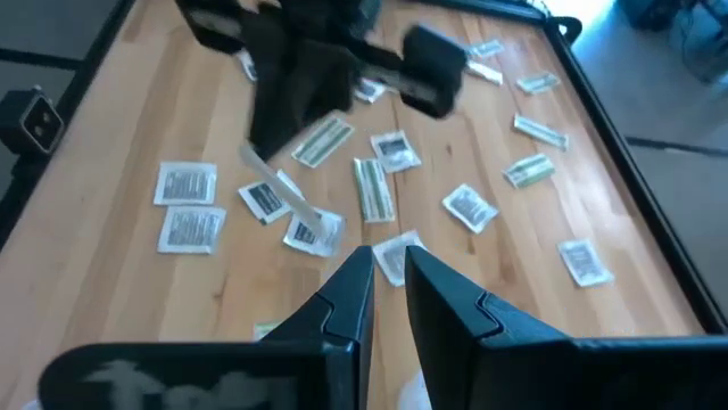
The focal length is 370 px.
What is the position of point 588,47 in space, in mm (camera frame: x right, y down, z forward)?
(1608, -1094, 2601)

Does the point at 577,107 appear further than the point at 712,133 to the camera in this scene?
No

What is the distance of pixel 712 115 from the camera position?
2.418 meters

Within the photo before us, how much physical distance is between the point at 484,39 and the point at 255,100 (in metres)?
0.596

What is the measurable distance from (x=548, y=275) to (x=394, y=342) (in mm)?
206

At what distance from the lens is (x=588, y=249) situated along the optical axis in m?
0.454

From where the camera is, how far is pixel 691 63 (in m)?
2.783

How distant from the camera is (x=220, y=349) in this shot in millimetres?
35

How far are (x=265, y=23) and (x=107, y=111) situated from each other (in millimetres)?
307

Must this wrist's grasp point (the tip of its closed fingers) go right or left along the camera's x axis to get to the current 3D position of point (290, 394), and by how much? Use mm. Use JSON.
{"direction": "left", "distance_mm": 17}

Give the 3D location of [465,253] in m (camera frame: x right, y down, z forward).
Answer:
(0.116, 0.057, 0.413)

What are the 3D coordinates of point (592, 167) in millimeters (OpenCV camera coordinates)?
(340, -50, 543)

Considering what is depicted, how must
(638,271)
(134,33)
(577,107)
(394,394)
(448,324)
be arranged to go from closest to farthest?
(448,324) < (394,394) < (638,271) < (134,33) < (577,107)

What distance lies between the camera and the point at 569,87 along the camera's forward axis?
0.651m

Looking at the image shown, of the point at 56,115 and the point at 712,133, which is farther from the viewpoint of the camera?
the point at 712,133

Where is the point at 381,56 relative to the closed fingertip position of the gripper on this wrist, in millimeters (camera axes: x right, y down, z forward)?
(1, -104, 109)

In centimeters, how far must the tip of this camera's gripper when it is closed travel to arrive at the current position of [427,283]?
2.5

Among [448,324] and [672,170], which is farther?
[672,170]

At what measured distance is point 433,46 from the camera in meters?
0.201

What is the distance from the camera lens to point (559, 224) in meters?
0.468

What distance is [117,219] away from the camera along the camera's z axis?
13.76 inches

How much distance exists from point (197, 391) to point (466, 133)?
0.529m

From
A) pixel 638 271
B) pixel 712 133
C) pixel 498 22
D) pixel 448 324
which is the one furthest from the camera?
pixel 712 133

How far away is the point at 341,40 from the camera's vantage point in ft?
0.719

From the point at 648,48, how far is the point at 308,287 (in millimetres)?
3536

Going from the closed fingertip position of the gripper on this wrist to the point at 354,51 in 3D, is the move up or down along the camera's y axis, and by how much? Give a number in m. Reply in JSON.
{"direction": "up", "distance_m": 0.107}

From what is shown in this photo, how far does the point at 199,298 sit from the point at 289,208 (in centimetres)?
12.3
